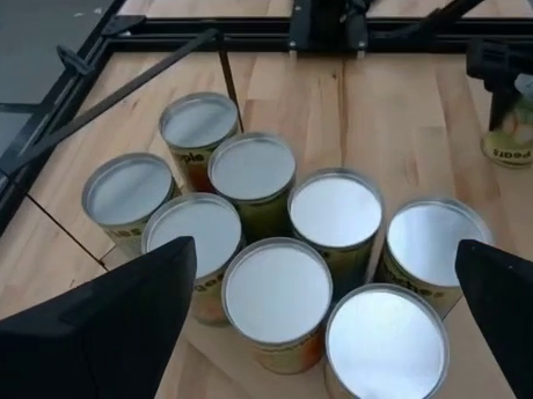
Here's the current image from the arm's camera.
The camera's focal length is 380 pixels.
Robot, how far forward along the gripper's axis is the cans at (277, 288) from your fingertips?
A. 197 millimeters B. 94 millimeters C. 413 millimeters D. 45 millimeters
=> B. 94 millimeters
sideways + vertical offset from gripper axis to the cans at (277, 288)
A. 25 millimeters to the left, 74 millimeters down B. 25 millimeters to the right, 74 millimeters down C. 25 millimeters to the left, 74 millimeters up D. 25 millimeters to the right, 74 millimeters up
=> A. 25 millimeters to the left, 74 millimeters down
